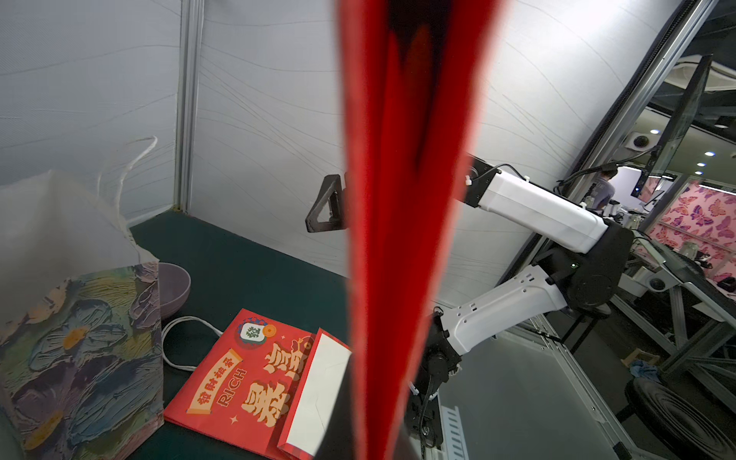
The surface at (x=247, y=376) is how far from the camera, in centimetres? 43.2 cm
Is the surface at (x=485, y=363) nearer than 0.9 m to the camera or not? yes
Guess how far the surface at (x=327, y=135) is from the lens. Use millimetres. 690 mm
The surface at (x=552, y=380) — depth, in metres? 0.690 m
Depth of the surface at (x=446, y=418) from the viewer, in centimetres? 49.9 cm
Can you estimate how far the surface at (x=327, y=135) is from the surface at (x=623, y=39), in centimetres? 67.9 cm
